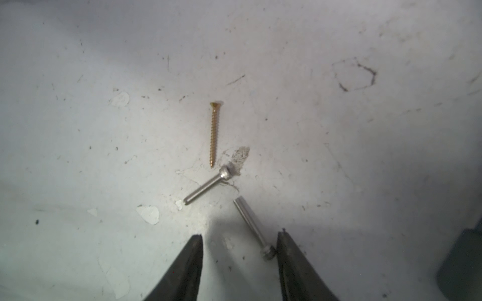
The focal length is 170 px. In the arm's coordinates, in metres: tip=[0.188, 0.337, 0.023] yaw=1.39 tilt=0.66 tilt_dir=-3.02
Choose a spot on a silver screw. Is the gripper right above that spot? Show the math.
Silver screw: at (254, 228)
Where the gripper would land: (239, 236)
Gap right in the image: about 0.009 m
Gap up in the image: about 0.005 m
Image right, in the arm's axes = (cos(yaw), sin(yaw)) = (cos(1.39), sin(1.39)) = (0.180, 0.984)
Image up, in the arm's axes = (-sin(yaw), cos(yaw)) = (-0.984, 0.180)
Move = gap right * image right + gap up * image up = 0.009 * (0.180, 0.984) + 0.005 * (-0.984, 0.180) = (-0.003, 0.010) m
Target = tip + move = (0.188, 0.337) + (-0.003, 0.010) = (0.185, 0.347) m
Length of the move = sqrt((-0.003)^2 + 0.010^2) = 0.010 m
Lined up (within 0.02 m)? 0.010 < 0.02, so yes
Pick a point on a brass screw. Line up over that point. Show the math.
Brass screw: at (213, 134)
Where the gripper would land: (239, 236)
Gap right in the image: about -0.016 m
Gap up in the image: about 0.059 m
Image right, in the arm's axes = (cos(yaw), sin(yaw)) = (cos(1.39), sin(1.39)) = (0.180, 0.984)
Image up, in the arm's axes = (-sin(yaw), cos(yaw)) = (-0.984, 0.180)
Move = gap right * image right + gap up * image up = -0.016 * (0.180, 0.984) + 0.059 * (-0.984, 0.180) = (-0.061, -0.005) m
Target = tip + move = (0.188, 0.337) + (-0.061, -0.005) = (0.127, 0.332) m
Length of the move = sqrt((-0.061)^2 + (-0.005)^2) = 0.061 m
Lined up to begin with (within 0.02 m)? 0.061 >= 0.02, so no
